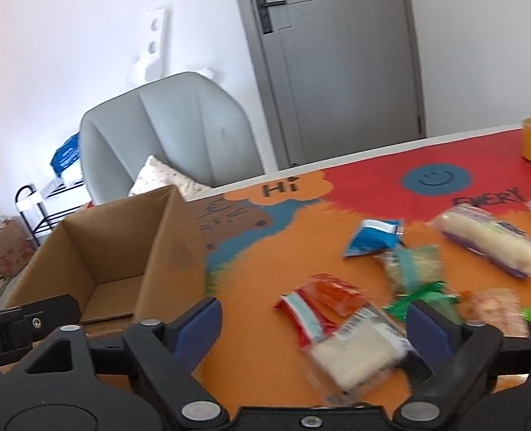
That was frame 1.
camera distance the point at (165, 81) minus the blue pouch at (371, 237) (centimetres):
64.5
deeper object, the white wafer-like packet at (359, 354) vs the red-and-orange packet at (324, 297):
red-and-orange packet
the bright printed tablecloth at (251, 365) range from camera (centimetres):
28.4
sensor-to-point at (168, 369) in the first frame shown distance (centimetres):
7.2
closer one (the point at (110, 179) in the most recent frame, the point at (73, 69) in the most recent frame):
point at (110, 179) in the most recent frame
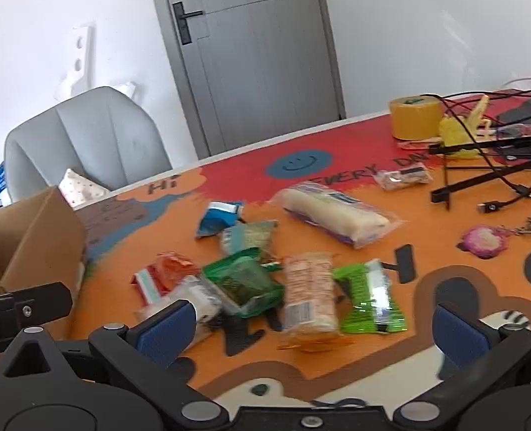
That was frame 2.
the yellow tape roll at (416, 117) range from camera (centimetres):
47.8
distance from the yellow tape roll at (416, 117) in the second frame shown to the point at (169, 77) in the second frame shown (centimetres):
164.1
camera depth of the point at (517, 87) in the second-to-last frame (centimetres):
94.8
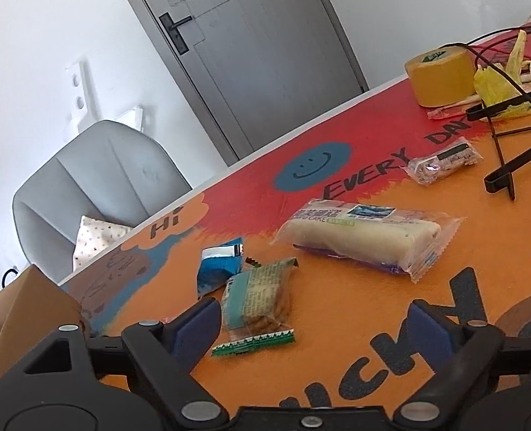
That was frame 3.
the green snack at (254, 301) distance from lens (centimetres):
25.0
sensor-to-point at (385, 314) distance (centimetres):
21.3
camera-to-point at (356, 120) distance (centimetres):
45.4
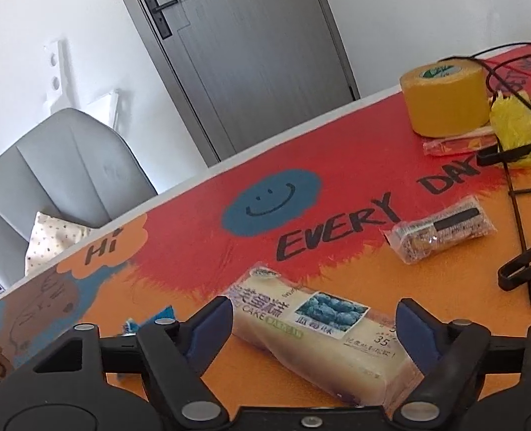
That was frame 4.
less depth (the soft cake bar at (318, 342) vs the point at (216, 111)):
soft cake bar at (318, 342)
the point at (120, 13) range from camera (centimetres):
146.5
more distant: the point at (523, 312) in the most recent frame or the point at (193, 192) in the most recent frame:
point at (193, 192) in the most recent frame
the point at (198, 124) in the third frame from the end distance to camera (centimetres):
197.6
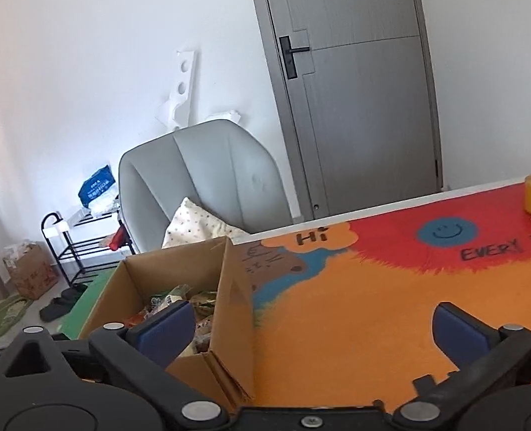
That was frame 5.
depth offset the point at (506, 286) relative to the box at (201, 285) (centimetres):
-10.6
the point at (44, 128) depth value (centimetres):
204.1
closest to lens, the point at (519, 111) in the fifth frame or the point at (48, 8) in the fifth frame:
point at (519, 111) in the fifth frame
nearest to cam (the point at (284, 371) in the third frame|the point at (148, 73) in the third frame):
point at (284, 371) in the third frame
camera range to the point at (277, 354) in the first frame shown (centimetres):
28.7
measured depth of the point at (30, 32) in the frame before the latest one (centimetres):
140.4
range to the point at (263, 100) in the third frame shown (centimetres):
187.7
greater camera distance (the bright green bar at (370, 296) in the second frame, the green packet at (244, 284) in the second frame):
green packet
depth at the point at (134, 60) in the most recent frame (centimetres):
186.5
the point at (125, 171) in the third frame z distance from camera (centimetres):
96.1
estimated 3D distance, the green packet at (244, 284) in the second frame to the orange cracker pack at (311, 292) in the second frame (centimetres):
5.4
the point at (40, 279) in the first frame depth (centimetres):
31.9
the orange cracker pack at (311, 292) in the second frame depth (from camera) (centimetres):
26.0
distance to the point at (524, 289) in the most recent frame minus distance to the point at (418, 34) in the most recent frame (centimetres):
-137.3
